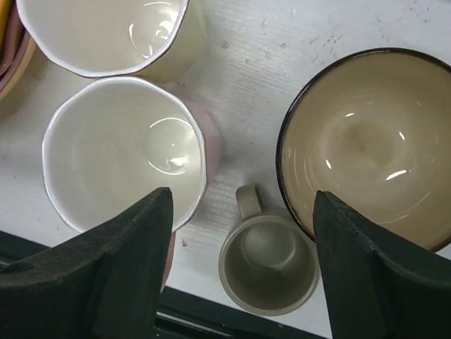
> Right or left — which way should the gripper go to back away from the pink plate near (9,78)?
Right.
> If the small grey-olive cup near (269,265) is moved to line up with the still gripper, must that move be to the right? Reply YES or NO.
NO.
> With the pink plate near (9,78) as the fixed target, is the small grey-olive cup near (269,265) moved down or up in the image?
Up.
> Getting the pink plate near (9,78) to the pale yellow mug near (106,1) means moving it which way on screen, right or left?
Right.
